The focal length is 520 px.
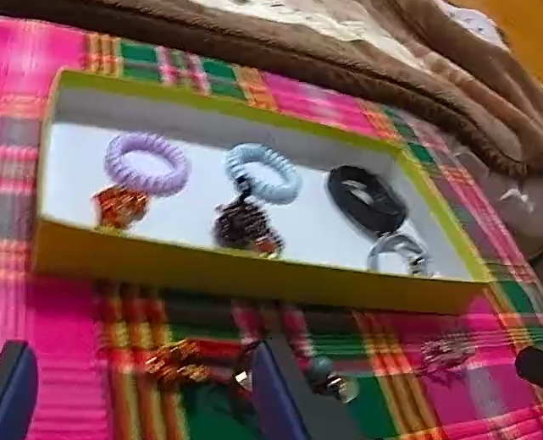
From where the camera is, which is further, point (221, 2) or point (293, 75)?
point (221, 2)

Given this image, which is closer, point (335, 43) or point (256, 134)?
point (256, 134)

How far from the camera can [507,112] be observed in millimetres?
934

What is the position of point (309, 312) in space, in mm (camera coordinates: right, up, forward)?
(21, -49, 277)

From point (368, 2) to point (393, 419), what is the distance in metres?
1.460

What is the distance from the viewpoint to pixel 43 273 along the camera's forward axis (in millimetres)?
218

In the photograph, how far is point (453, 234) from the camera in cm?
36.2

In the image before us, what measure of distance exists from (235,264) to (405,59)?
3.331ft

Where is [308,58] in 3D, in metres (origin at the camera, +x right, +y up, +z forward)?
(0.054, 0.204, 0.649)

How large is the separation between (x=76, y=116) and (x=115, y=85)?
3.3 centimetres

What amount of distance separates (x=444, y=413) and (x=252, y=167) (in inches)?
8.01

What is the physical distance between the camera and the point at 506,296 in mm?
390

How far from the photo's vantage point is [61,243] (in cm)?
20.8

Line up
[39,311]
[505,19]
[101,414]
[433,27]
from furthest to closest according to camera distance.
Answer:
1. [505,19]
2. [433,27]
3. [39,311]
4. [101,414]

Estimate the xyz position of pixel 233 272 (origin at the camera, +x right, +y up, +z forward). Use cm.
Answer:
(-1.8, -2.5, 24.6)

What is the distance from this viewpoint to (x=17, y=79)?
329 millimetres

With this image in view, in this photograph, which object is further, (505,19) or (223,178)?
(505,19)

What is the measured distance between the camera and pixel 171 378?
208mm

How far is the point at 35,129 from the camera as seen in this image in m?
0.295

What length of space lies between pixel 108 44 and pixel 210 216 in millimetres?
221

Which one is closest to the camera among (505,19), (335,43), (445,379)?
(445,379)

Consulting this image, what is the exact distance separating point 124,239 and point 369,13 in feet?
4.443

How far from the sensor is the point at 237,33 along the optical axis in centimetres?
61.0
